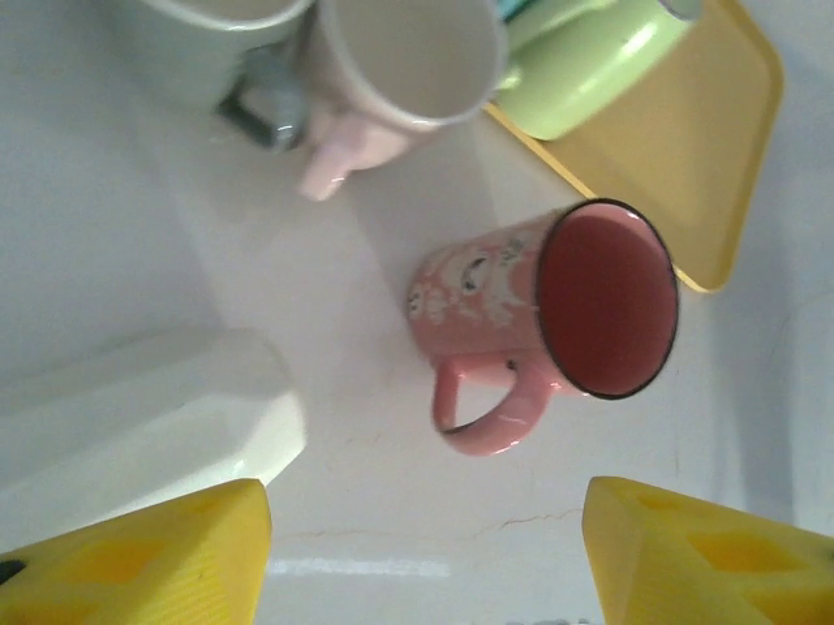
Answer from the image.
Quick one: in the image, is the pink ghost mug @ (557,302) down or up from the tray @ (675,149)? down
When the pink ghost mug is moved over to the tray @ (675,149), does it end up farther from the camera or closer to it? farther
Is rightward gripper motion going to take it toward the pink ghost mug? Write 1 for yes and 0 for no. 1
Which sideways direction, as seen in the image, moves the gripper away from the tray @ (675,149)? left
